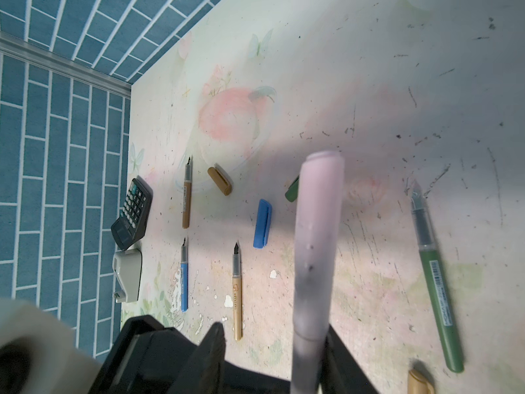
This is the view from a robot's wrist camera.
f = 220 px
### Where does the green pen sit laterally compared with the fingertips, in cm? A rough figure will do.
For the green pen: 12 centimetres to the right.

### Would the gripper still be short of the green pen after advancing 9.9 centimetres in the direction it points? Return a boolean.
false

